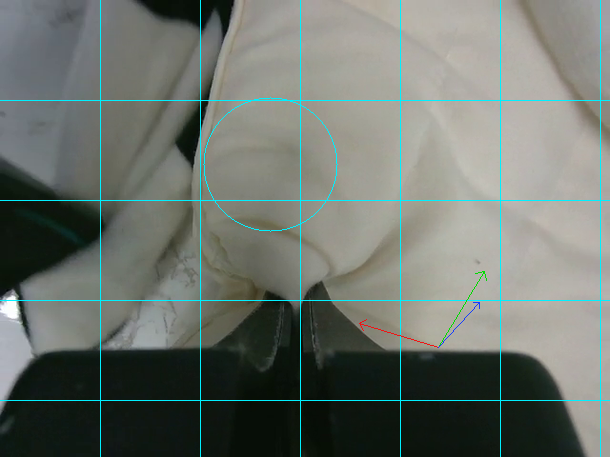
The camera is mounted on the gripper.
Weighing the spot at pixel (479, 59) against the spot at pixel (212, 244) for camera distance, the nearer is the spot at pixel (212, 244).
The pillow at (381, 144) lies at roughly 183 millimeters from the camera.
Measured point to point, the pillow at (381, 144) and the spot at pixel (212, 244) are 96 millimeters apart.
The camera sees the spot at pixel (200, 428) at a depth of 30 millimeters.
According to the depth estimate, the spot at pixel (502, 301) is 223 millimeters from the camera.
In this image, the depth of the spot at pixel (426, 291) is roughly 207 millimeters.
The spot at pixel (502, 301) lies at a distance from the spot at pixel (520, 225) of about 48 millimeters.
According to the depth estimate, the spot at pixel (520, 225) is 221 millimeters from the camera.
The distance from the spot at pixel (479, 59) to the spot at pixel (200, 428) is 231 millimeters.
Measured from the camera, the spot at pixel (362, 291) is 198 millimeters away.
